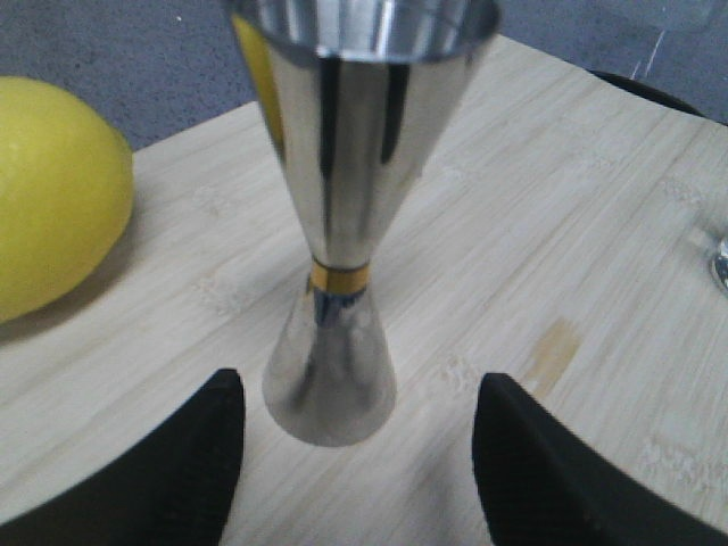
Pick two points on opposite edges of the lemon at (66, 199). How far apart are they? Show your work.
True size ≈ 6.0 cm
Edges: (66, 91), (66, 291)
Apparent size = 291 − 91 = 200 px
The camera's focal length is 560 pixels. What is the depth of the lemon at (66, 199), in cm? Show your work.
Depth = focal length × true size / apparent size = 560 × 6.0 / 200 = 16.8 cm
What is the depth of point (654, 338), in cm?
20.1
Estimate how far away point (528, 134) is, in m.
0.291
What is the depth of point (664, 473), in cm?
16.5
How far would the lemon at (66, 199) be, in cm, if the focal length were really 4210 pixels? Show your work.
Depth = focal length × true size / apparent size = 4210 × 6.0 / 200 = 126.3 cm
